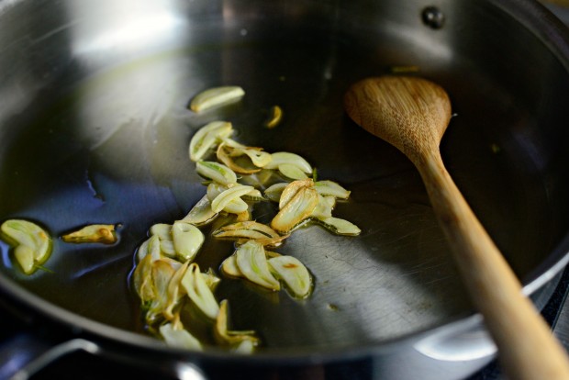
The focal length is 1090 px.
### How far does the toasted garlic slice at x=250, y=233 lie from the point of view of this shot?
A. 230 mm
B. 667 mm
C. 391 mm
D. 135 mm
C.

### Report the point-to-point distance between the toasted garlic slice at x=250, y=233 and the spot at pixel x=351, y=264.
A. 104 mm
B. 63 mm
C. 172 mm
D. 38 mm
D.

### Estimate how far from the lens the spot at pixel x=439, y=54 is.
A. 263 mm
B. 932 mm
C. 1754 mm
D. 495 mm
D.

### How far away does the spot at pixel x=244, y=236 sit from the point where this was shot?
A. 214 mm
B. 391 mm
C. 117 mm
B.

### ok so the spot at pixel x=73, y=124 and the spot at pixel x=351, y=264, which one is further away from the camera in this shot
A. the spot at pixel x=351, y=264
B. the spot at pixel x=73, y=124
B.

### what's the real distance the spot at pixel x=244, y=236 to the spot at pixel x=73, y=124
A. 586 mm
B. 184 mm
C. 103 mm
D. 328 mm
C.

